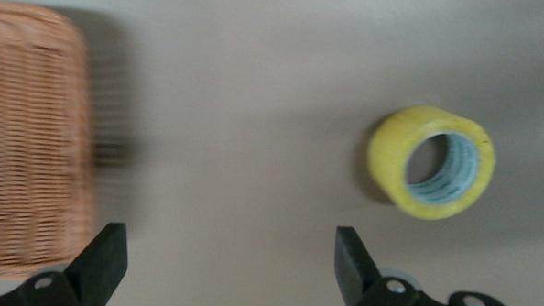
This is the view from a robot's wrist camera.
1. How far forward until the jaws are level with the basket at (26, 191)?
19.4 centimetres
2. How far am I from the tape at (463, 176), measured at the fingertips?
30.6 centimetres
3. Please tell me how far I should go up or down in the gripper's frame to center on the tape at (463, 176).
2.3 centimetres down
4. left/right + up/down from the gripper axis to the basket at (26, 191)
22.4 centimetres to the left; 3.8 centimetres down
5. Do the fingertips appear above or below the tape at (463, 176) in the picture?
below
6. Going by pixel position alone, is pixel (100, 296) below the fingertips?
yes
